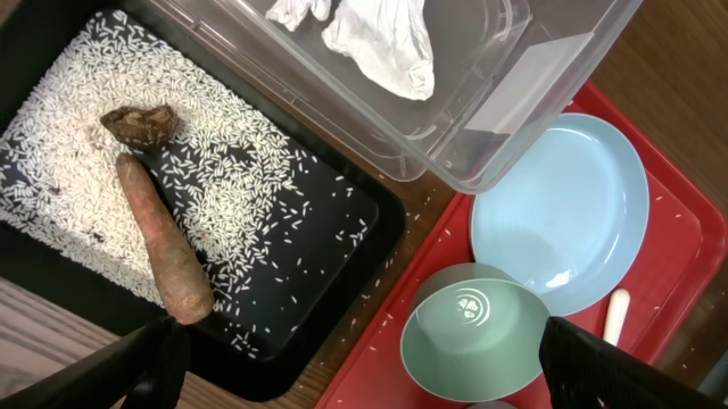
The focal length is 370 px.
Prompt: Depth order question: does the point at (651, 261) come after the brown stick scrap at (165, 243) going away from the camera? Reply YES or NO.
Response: YES

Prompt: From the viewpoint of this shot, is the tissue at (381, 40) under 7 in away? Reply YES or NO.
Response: NO

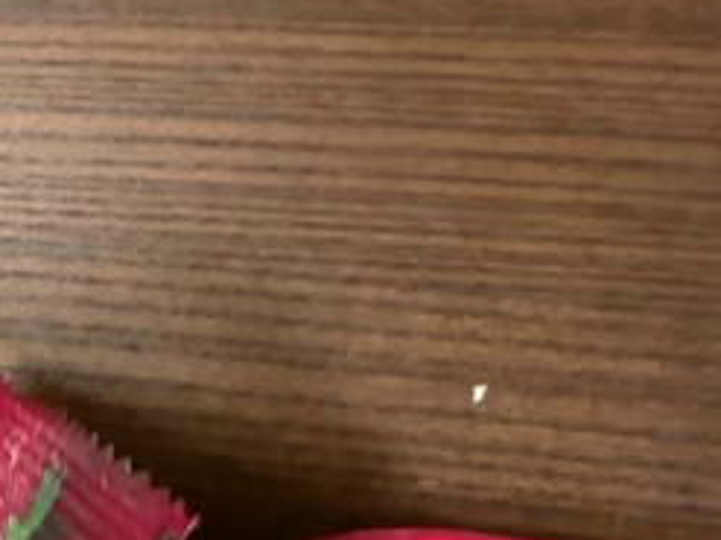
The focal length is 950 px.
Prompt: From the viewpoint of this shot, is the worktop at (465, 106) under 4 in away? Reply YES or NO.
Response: NO

